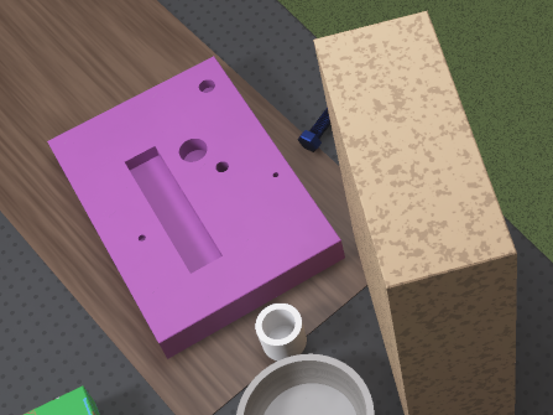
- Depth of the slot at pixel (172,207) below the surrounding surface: 1.2 centimetres
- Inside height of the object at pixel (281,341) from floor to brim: 2.3 centimetres
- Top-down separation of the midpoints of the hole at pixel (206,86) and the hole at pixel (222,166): 7.5 centimetres
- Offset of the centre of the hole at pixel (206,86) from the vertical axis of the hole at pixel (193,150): 5.8 centimetres
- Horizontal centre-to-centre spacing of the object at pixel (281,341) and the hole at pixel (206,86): 21.0 centimetres
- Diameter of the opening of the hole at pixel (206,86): 1.2 centimetres
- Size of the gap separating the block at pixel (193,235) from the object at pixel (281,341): 1.7 centimetres
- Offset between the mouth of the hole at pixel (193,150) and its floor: 1.5 centimetres
